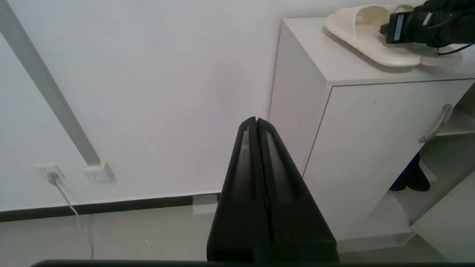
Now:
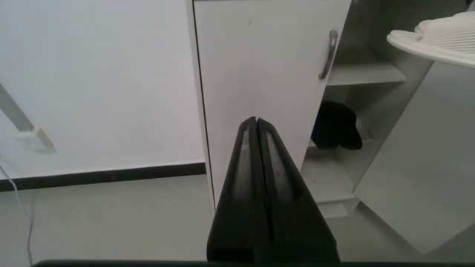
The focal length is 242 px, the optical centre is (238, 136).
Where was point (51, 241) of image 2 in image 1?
out of view
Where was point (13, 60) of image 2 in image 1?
[96, 105]
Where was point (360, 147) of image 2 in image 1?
[427, 189]
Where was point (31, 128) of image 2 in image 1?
[98, 162]
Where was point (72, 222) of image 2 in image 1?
[131, 249]
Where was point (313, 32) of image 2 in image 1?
[429, 106]
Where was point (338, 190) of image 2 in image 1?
[394, 223]
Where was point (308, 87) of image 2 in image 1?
[405, 148]
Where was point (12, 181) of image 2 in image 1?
[73, 207]
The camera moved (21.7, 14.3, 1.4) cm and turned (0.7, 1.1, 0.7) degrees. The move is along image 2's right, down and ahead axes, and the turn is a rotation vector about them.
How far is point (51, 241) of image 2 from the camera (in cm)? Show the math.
Match in image 1: out of view, so can't triangulate
Depth by eye ≈ 93.1 cm
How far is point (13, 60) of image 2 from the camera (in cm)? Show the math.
Match in image 1: (96, 105)
Lens distortion: small
Corrected for the turn = (96, 105) rotated by (-0.7, -1.1, -0.7) degrees = (90, 109)
Shift in x = 90 − 13 = 77 px
Pixels from centre = 90 − 238 = -148 px
Depth = (focal length × move right − pixels from centre × move ahead) ÷ shift = (242 × 21.7 − (-148) × 1.4) ÷ 77 = (5251.4 − (-207.2)) ÷ 77 = 5458.6 ÷ 77 = 70.9 cm
